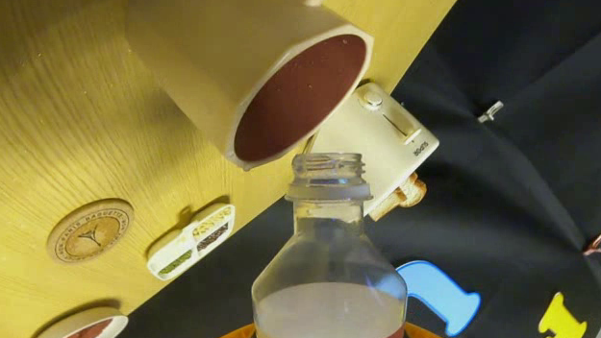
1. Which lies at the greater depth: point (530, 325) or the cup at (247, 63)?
Point (530, 325).
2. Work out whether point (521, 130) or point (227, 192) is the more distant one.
Point (521, 130).
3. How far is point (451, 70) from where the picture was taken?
98.7 centimetres.
